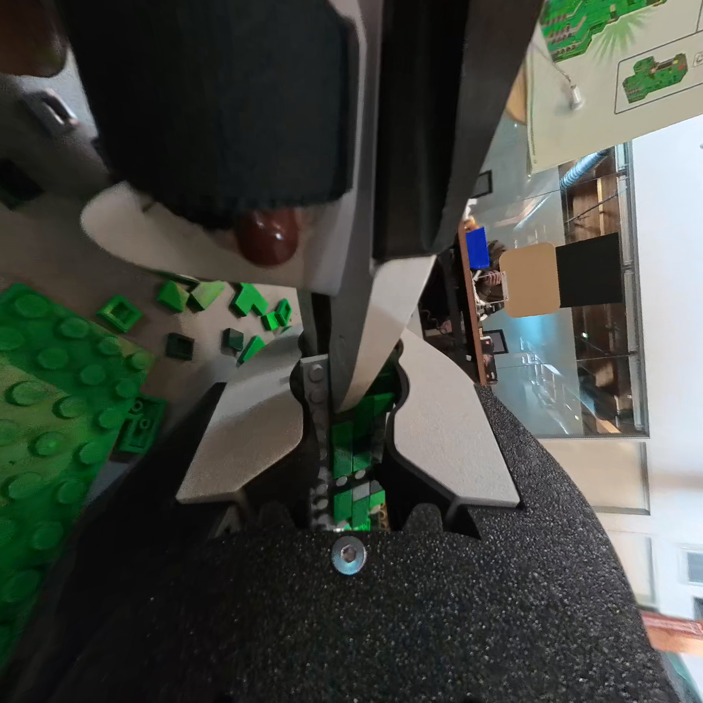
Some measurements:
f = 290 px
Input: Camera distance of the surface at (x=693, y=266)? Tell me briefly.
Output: The z-distance from the camera to the surface at (x=693, y=266) is 2.796 m.
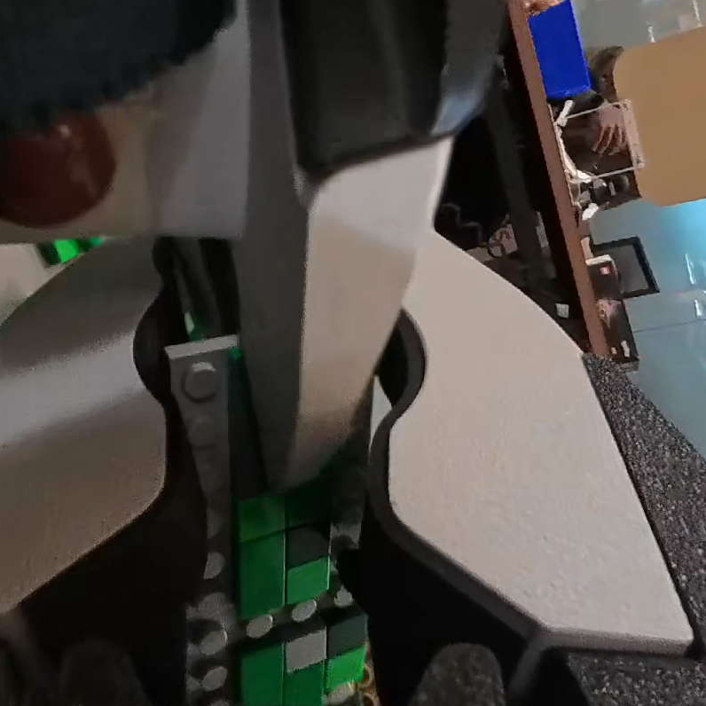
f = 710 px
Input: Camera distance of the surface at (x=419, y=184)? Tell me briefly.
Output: The z-distance from the camera to the surface at (x=419, y=184) is 0.063 m.
